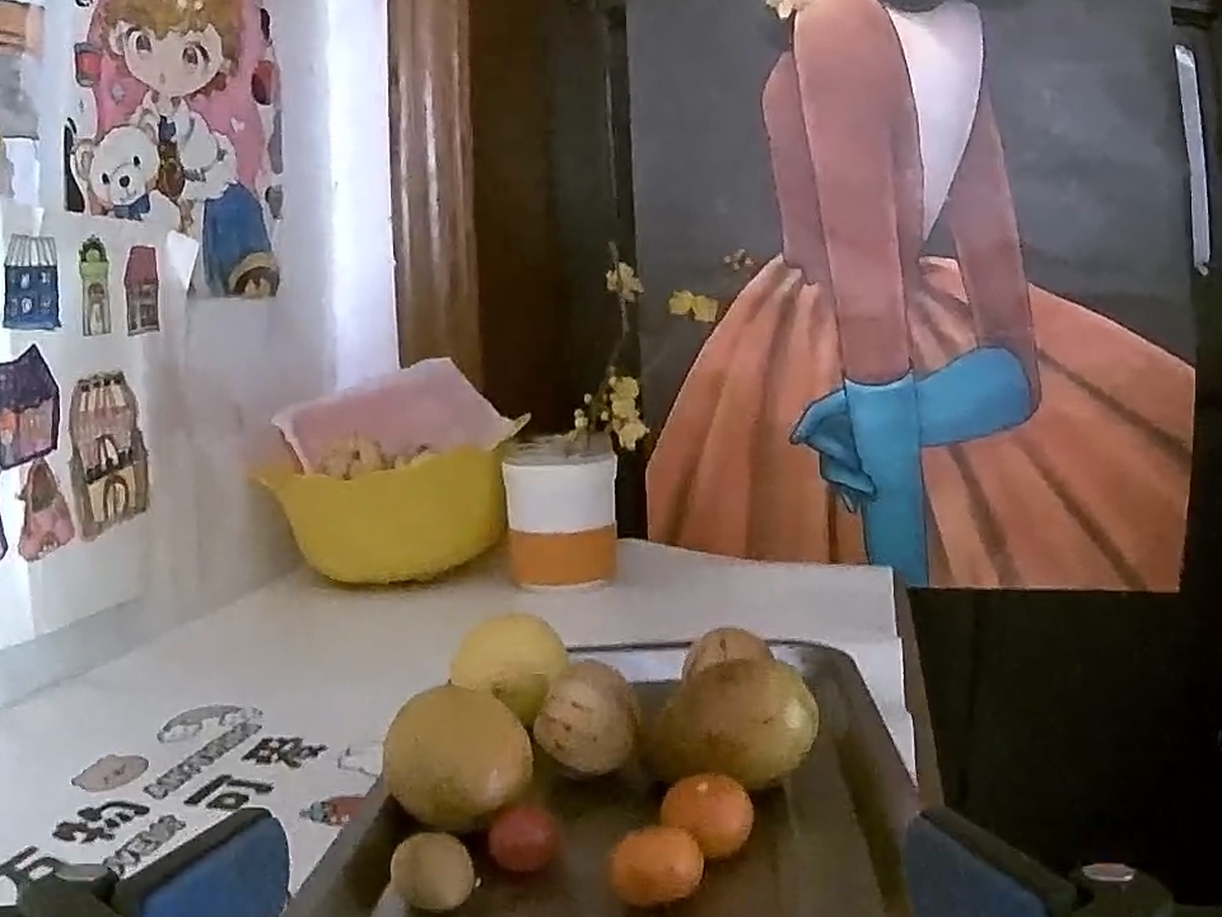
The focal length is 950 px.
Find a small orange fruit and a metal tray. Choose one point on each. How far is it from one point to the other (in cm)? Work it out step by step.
Small orange fruit: at (708, 804), depth ~ 31.0 cm
Metal tray: at (807, 908), depth ~ 27.9 cm
Gap in the image plane ~ 3.9 cm
Depth gap = 31.0 - 27.9 = 3.1 cm
Straight-line distance = sqrt(gap in the image plane**2 + depth gap**2) = sqrt(3.9**2 + 3.1**2) = 5.0 cm
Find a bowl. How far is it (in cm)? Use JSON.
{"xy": [418, 522], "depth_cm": 66.8}
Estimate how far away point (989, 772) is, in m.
0.995
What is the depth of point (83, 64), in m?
0.485
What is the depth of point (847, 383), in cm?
93.4
